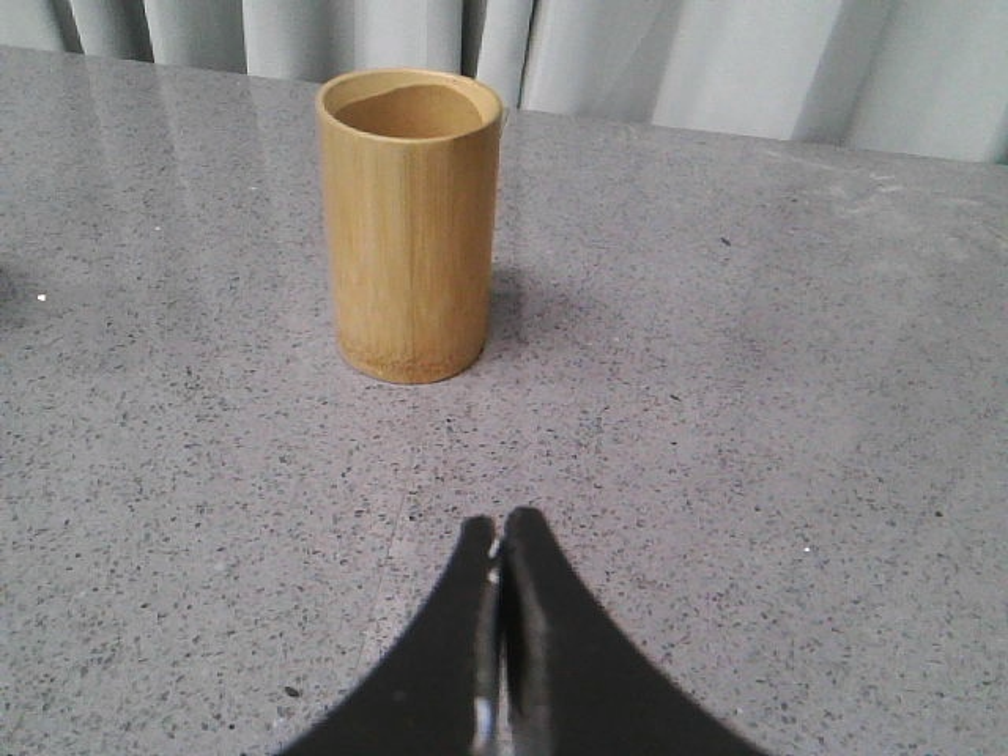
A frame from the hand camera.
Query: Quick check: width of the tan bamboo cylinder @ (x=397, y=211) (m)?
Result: Roughly 0.074 m
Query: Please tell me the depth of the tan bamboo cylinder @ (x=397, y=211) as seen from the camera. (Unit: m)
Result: Roughly 0.326 m
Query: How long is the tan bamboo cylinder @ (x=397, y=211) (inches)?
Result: Roughly 5.9 in
